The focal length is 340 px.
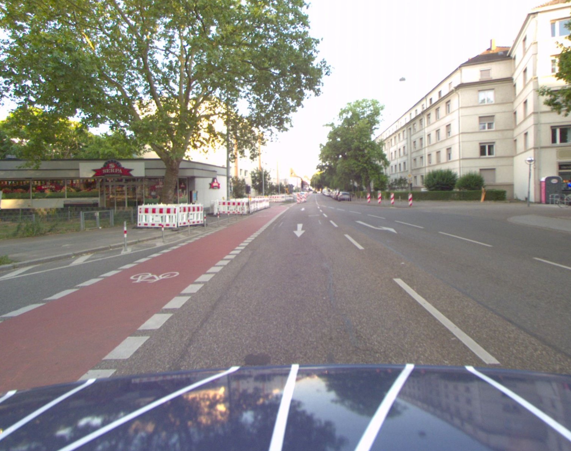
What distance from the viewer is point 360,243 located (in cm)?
1046

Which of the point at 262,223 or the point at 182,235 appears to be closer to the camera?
the point at 182,235

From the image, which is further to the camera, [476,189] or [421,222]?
[476,189]

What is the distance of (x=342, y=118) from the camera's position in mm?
53925

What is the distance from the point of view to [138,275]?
7.53 m

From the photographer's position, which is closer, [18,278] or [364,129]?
[18,278]

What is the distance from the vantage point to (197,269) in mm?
7870

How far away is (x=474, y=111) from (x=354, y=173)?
29.6 meters

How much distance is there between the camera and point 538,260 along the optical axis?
25.3ft

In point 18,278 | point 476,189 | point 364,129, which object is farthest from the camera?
point 364,129

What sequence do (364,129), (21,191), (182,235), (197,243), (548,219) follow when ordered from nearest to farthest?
(197,243) < (182,235) < (548,219) < (21,191) < (364,129)

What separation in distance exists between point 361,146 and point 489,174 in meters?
19.8

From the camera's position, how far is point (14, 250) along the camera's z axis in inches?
442

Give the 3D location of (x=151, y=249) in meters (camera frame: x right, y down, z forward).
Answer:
(-4.36, 0.74, 11.41)

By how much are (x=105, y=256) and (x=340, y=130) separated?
49.5 meters

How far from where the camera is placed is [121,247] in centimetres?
1154

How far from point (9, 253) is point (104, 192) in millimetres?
22654

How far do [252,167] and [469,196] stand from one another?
44911 millimetres

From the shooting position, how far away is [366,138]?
52043 mm

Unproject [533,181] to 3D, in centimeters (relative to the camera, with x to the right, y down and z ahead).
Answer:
(2214, -394, 2925)

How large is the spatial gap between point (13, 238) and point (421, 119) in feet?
178

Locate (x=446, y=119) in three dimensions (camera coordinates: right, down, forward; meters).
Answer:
(21.04, -13.74, 42.29)

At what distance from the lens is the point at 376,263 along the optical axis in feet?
25.0
